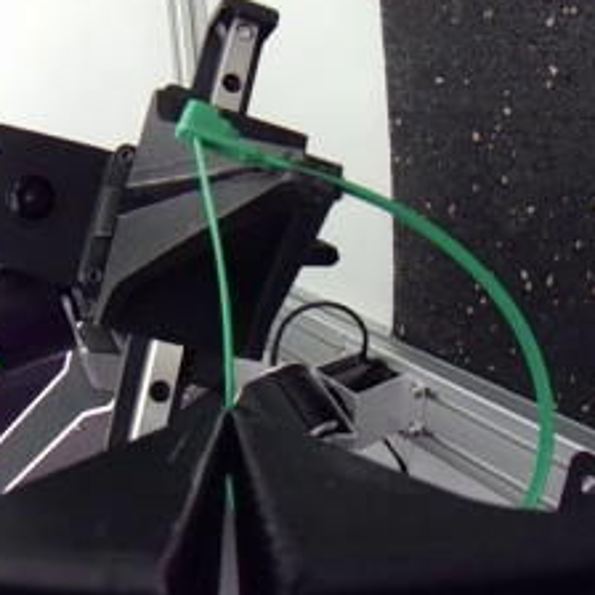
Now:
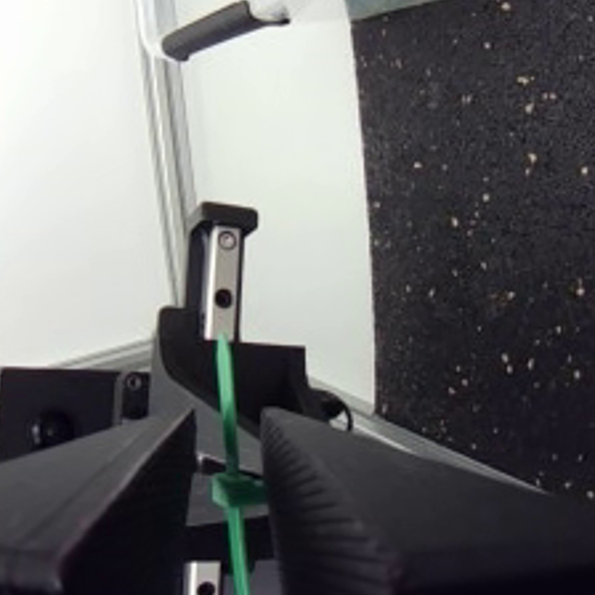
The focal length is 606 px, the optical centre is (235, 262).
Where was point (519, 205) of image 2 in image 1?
[539, 118]
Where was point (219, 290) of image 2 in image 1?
moved
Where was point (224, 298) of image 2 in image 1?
moved
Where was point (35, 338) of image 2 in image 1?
hidden
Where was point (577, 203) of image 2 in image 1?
out of view
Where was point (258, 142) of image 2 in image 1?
[281, 64]
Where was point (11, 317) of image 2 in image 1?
hidden
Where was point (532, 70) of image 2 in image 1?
out of view
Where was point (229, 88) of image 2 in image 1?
hidden
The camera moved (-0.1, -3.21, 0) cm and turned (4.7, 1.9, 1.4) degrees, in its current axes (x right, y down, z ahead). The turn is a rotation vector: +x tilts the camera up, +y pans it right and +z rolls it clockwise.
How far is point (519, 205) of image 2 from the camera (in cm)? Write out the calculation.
In image 1: (539, 118)
Lens distortion: too large to triangulate
Depth by eye ≈ 37.1 cm
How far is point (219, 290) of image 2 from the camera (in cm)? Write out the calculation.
In image 1: it moved, so can't triangulate
Depth by eye ≈ 20.1 cm
